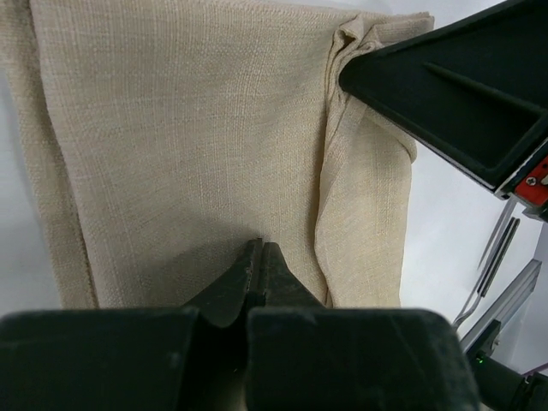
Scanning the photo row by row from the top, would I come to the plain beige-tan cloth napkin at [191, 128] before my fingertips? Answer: Yes.
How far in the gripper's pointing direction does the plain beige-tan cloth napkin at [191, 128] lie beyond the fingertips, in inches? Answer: That'd be 0.5 inches.
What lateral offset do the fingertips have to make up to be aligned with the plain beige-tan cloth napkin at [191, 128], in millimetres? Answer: That's 23 millimetres left.
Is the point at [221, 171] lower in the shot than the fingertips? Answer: No.
